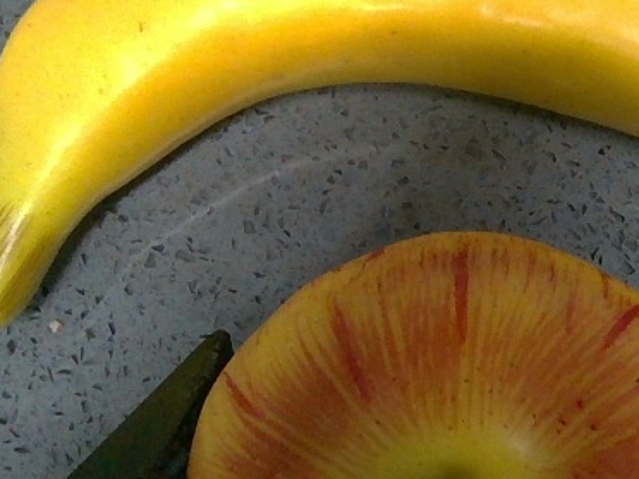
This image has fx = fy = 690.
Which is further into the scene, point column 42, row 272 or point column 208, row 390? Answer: point column 42, row 272
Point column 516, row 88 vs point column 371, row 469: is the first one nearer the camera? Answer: no
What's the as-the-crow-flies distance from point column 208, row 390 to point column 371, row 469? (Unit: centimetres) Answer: ~2.5 cm
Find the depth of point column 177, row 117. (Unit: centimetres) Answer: ~13.4 cm
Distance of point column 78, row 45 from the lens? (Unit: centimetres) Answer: ~12.5 cm
